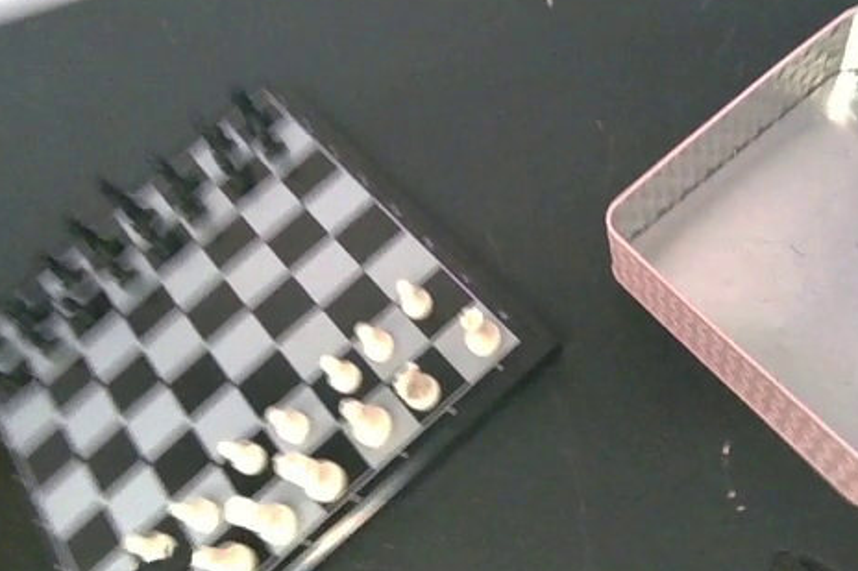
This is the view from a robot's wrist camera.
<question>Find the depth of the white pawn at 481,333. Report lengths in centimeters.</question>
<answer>34.8 centimeters.</answer>
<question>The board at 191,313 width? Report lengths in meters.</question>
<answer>0.271 meters.</answer>
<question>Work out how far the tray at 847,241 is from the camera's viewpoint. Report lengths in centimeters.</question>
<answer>34.9 centimeters.</answer>
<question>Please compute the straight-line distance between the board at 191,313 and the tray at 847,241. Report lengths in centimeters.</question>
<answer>35.4 centimeters.</answer>
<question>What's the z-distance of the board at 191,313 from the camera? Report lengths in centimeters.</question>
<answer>42.2 centimeters.</answer>
